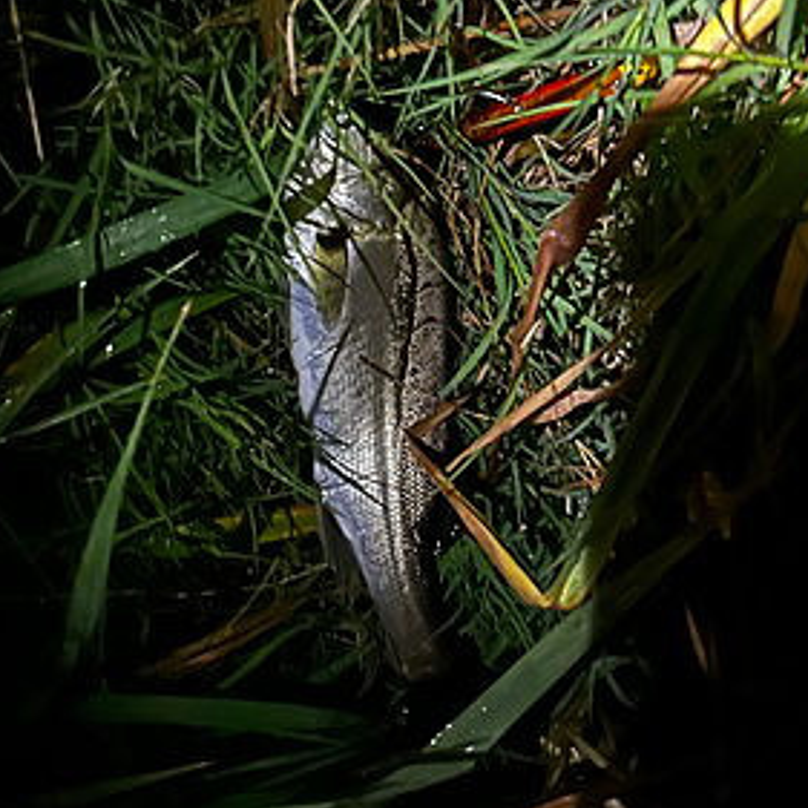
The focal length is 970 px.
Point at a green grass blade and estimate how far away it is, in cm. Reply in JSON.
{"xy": [107, 527], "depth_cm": 40.6}
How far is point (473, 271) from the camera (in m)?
0.52
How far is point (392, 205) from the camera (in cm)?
48.8
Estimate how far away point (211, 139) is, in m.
0.46
